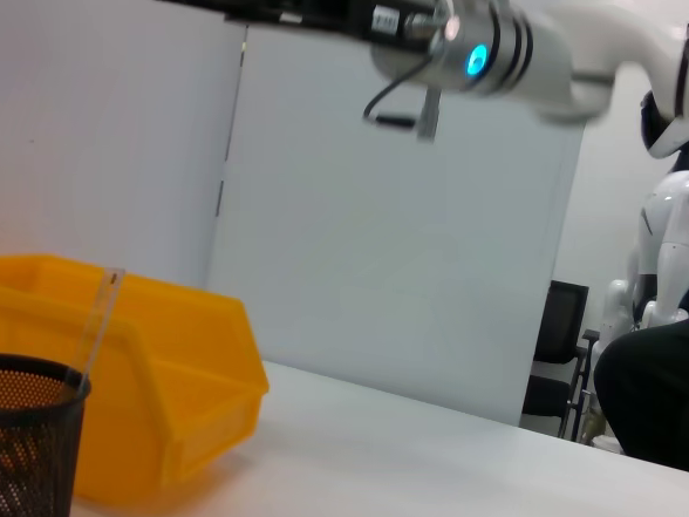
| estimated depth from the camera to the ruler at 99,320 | 0.343 m. |
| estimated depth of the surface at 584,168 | 2.814 m. |
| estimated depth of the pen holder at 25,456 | 0.301 m. |
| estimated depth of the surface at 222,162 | 0.870 m. |
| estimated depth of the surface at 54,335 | 0.426 m. |
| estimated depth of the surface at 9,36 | 0.515 m. |
